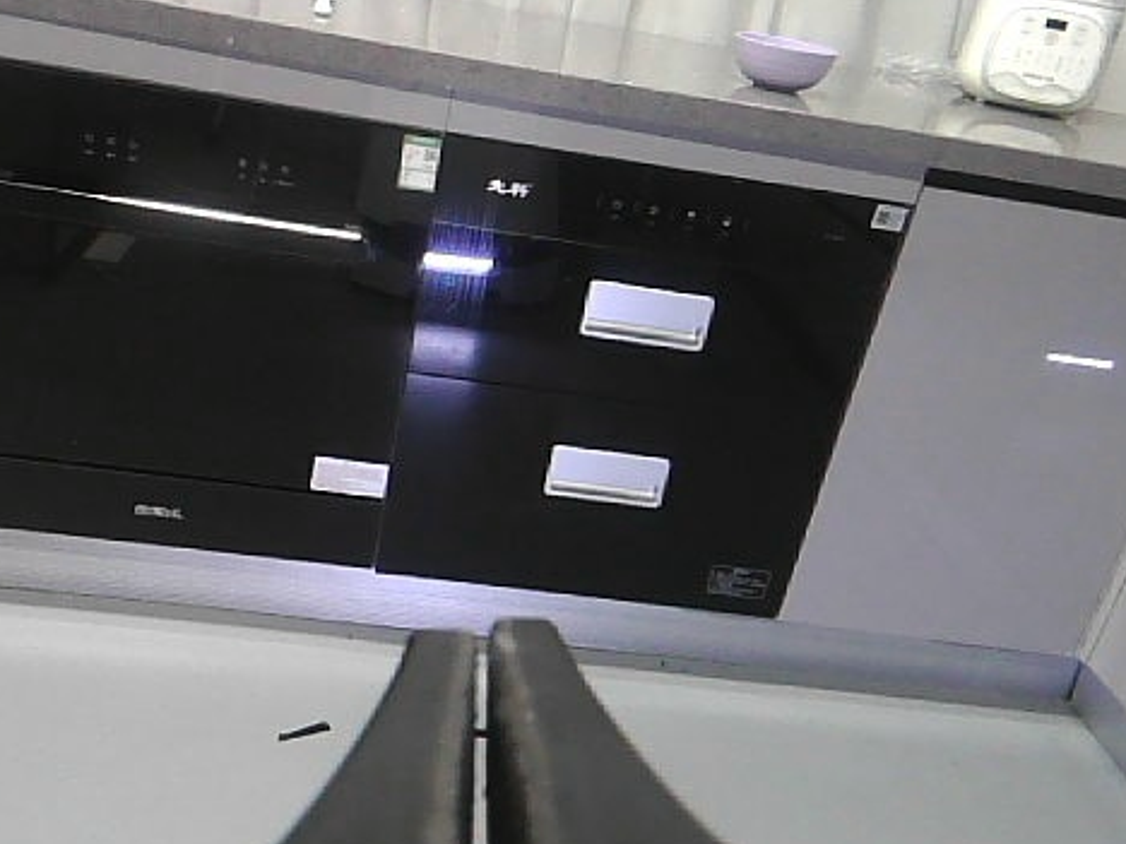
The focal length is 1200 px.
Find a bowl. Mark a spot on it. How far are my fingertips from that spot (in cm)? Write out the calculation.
Where the fingertips would meet: at (472, 704), depth ~ 12.0 cm
Bowl: at (780, 63), depth ~ 148.8 cm
Forward = object depth - fingertip depth = 148.8 - 12.0 = 136.8 cm
Right of the fingertips ~ 38.4 cm
Down from the fingertips ~ -45.4 cm
Total distance = sqrt(forward**2 + right**2 + down**2) = sqrt(136.8**2 + 38.4**2 + (-45.4)**2) = 149.2 cm
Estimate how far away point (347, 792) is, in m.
0.086
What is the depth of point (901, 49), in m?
2.013
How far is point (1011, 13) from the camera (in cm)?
174.6
